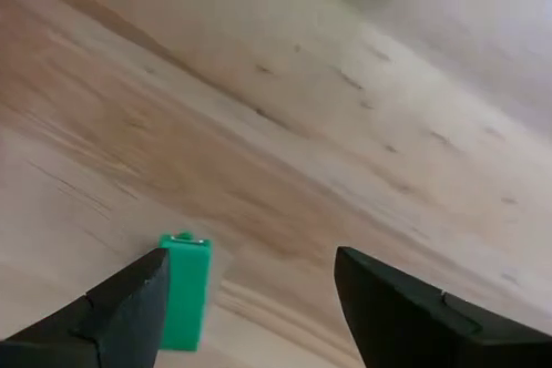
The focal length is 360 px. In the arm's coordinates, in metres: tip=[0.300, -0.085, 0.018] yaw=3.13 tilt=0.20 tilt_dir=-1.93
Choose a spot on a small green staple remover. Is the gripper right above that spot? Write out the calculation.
Small green staple remover: pixel (184, 290)
Where the gripper would land: (245, 236)
Error right in the image ≈ -0.023 m
Error up in the image ≈ -0.014 m
Image right, in the arm's axes = (cos(yaw), sin(yaw)) = (cos(3.13), sin(3.13)) = (-1.000, 0.012)
Image up, in the arm's axes = (-sin(yaw), cos(yaw)) = (-0.012, -1.000)
Move = error right × image right + error up × image up = -0.023 × (-1.000, 0.012) + (-0.014) × (-0.012, -1.000) = (0.023, 0.014) m
Goal = tip + move = (0.300, -0.085) + (0.023, 0.014) = (0.323, -0.071) m
Distance to move = √(0.023² + 0.014²) = 0.027 m
Lined up (within 0.02 m)? 0.027 ≥ 0.02, so no
